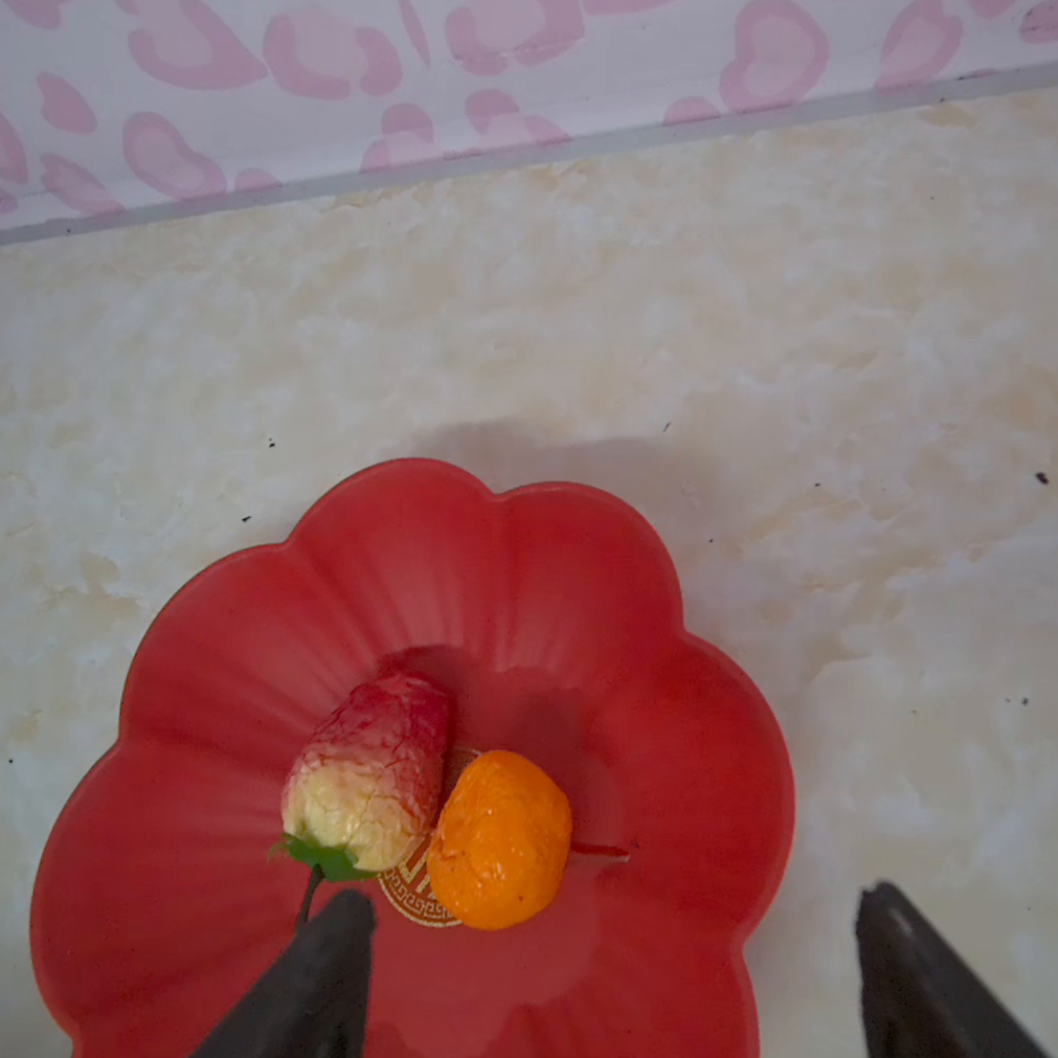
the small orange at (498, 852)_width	4.3 centimetres.
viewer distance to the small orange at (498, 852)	21.7 centimetres.
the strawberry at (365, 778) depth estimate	23.6 centimetres.
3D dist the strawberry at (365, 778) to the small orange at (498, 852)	5.3 centimetres.
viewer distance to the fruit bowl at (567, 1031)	23.2 centimetres.
